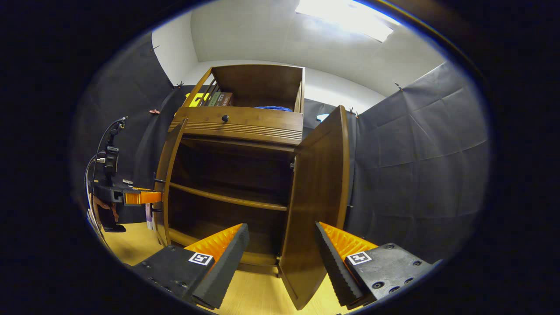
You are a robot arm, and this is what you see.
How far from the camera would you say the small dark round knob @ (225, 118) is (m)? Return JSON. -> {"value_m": 0.461}
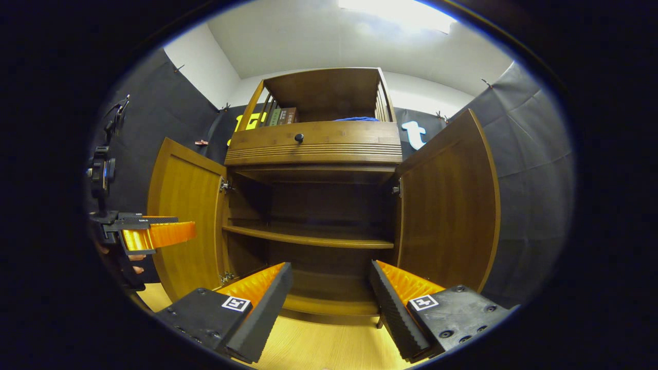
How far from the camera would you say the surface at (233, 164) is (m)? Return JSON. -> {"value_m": 0.469}
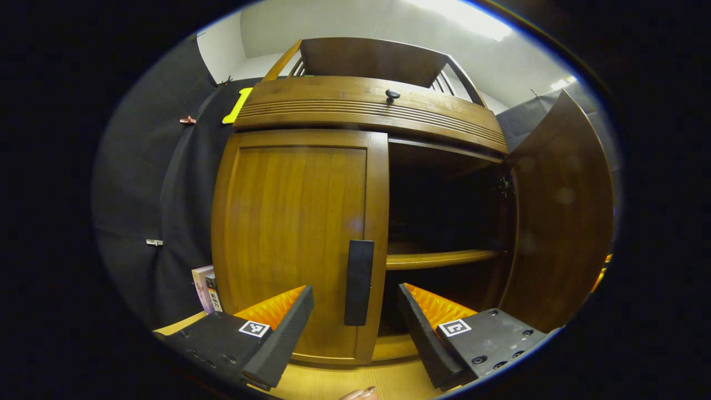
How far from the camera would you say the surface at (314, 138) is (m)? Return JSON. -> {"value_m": 0.253}
